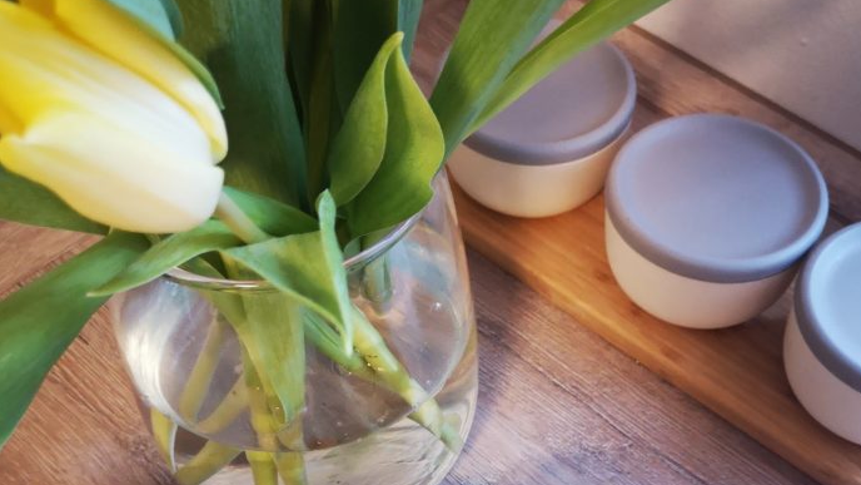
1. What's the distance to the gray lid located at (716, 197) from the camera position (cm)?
69.7
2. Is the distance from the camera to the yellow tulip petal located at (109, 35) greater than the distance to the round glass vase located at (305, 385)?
no
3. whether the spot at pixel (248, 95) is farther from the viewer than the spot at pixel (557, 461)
no
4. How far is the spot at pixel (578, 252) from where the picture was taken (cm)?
75.5
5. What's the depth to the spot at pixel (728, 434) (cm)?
71.8
